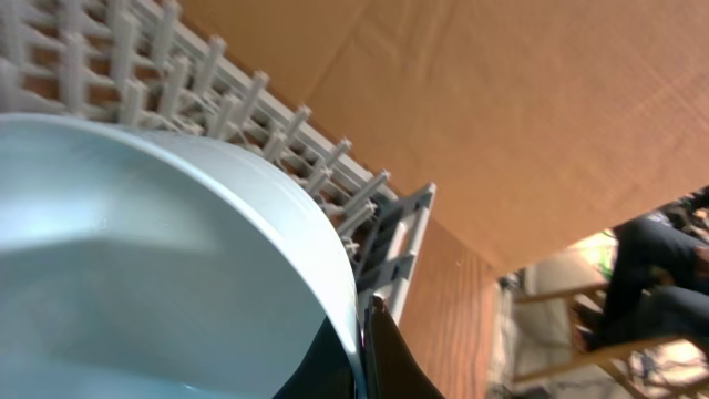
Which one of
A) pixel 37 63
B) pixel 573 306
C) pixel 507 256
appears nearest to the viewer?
pixel 37 63

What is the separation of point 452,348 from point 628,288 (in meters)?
1.51

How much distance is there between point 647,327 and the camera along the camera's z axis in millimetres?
1307

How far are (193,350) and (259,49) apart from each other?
0.41m

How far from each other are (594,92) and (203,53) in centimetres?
42.9

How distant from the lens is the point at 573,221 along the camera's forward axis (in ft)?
1.54

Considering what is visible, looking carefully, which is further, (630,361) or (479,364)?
(630,361)

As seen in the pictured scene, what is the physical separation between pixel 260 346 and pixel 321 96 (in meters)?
0.38

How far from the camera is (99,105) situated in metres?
0.33

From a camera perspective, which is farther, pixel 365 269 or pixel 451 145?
pixel 451 145

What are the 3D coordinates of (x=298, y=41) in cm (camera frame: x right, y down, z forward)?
(-6.4, -19.1, 43.8)

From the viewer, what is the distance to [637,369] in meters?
1.54

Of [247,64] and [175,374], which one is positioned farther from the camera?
[247,64]

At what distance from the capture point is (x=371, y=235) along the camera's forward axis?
1.419ft

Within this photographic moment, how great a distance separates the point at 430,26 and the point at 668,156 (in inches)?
11.43

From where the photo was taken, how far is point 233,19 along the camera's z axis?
1.462 feet

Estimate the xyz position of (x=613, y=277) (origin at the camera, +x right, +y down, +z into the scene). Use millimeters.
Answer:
(1150, 351, 1563)

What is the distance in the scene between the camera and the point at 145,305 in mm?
144

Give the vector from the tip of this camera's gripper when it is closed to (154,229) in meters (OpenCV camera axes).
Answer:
(-0.075, -0.022, 0.043)

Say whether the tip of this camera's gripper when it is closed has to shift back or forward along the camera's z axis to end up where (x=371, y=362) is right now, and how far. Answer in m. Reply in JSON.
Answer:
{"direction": "back", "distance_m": 0.031}

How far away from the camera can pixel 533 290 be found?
2137 millimetres

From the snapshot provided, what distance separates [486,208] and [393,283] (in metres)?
0.25

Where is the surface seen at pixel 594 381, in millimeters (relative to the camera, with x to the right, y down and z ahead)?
(1142, 865, 1672)

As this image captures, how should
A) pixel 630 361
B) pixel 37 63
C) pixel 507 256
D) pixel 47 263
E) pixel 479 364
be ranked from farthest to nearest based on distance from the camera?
pixel 630 361, pixel 507 256, pixel 479 364, pixel 37 63, pixel 47 263

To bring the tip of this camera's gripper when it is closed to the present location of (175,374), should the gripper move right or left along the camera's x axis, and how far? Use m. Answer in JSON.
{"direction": "left", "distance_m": 0.071}

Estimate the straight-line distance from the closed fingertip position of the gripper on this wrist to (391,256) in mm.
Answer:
272

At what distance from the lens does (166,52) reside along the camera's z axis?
379mm
